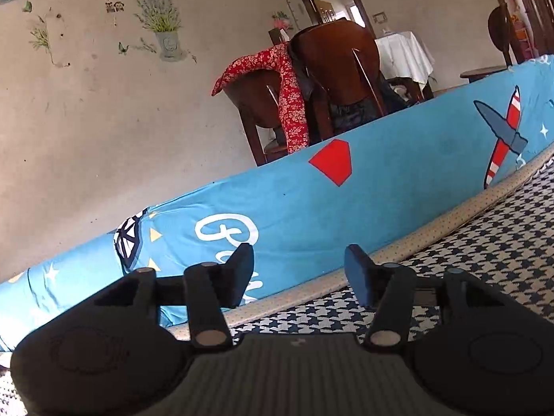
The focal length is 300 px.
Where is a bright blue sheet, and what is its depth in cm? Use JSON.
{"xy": [419, 161], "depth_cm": 39.8}
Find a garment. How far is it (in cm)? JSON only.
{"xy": [274, 58], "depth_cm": 108.3}
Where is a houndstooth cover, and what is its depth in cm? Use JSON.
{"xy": [543, 245], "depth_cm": 24.9}
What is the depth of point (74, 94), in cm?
87.4
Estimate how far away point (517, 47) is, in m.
1.299
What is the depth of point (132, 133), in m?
1.087
